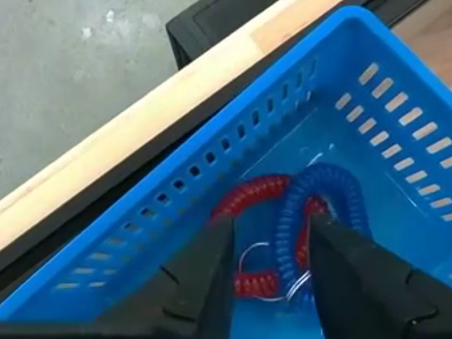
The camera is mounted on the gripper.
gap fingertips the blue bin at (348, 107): 8.7 cm
